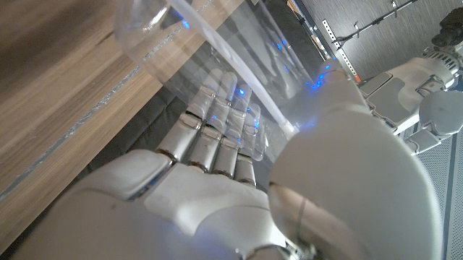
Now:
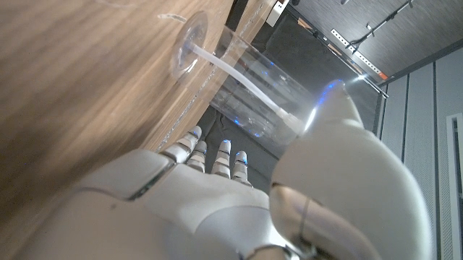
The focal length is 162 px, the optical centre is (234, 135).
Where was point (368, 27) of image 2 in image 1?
[355, 27]
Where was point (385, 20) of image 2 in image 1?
[371, 23]
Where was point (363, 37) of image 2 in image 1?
[349, 36]
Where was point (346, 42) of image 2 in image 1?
[334, 37]
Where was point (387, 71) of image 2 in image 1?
[362, 74]
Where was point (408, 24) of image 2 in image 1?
[389, 33]
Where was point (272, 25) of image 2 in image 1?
out of view
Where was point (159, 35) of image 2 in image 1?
out of view
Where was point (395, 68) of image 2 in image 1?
[369, 73]
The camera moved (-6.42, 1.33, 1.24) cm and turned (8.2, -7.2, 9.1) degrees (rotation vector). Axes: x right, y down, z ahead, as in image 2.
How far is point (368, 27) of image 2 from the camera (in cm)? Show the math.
Match in image 1: (355, 27)
Lens distortion: small, but non-square pixels can throw off triangulation
Estimated depth ≈ 178.1 cm
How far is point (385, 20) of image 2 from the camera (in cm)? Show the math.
Match in image 1: (371, 23)
Lens distortion: small, but non-square pixels can throw off triangulation
Estimated depth ≈ 166.2 cm
